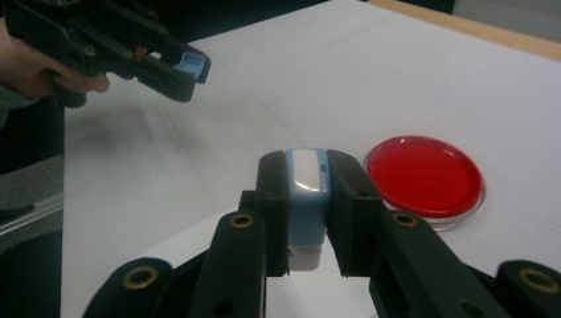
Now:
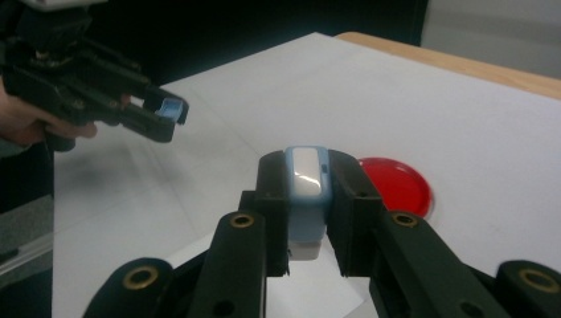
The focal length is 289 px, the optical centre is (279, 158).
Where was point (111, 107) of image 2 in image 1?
[126, 57]
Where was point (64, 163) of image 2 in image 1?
[74, 121]
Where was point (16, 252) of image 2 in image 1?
[31, 207]
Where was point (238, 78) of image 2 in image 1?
[261, 41]
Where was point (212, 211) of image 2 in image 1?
[231, 182]
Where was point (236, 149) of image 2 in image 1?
[258, 117]
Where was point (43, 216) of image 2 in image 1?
[56, 174]
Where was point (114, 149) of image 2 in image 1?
[127, 109]
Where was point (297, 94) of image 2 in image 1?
[325, 62]
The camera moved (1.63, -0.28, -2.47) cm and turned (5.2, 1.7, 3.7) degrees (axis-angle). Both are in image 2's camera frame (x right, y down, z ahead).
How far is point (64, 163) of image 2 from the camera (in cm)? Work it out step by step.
In image 1: (74, 121)
Lens distortion: small
Without the rotation = (74, 121) rotated by (-5.2, -1.7, -3.7) degrees = (61, 161)
Parallax in x = 61 - 64 = -3 px, too small to triangulate
Depth ≈ 33.9 cm
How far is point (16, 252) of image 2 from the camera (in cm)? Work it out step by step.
In image 1: (31, 207)
Lens distortion: small
Without the rotation = (31, 207) rotated by (-5.2, -1.7, -3.7) degrees = (15, 253)
Parallax in x = 15 - 16 = -1 px, too small to triangulate
Depth ≈ 104.1 cm
